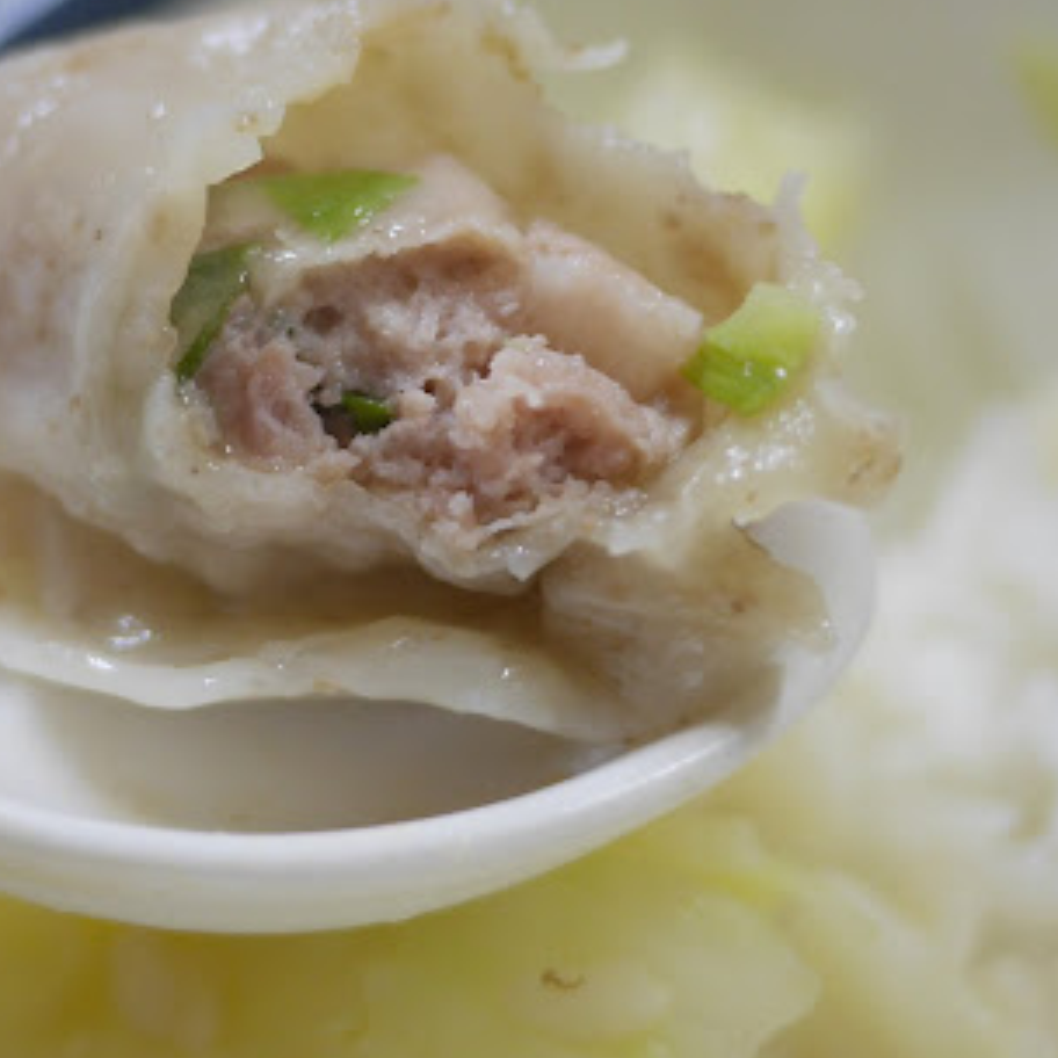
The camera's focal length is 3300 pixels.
- measured distance the whole dumpling on plate at x=321, y=370 to the ground pork filling at x=454, y=377: 6 millimetres
- camera depth of the ground pork filling at x=454, y=377: 138 millimetres
